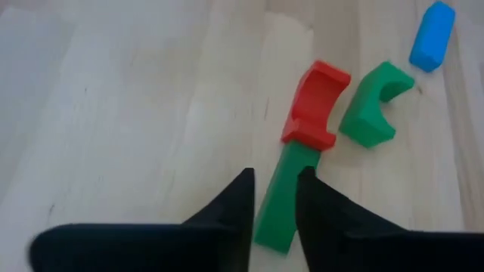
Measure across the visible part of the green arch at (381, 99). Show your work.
Actual span ≈ 6.6 cm
Endpoints: (360, 143), (397, 67)
Apparent span = √((397 - 360)² + (143 - 67)²) = 85 px
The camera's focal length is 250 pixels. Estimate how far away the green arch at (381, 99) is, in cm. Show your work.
Distance from the camera = focal length × actual span / apparent span = 250 × 6.6 / 85 = 19.4 cm
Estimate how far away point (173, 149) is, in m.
0.17
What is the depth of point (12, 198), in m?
0.14
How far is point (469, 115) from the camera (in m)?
0.23
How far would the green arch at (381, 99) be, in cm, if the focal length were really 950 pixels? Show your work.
Distance from the camera = focal length × actual span / apparent span = 950 × 6.6 / 85 = 73.8 cm
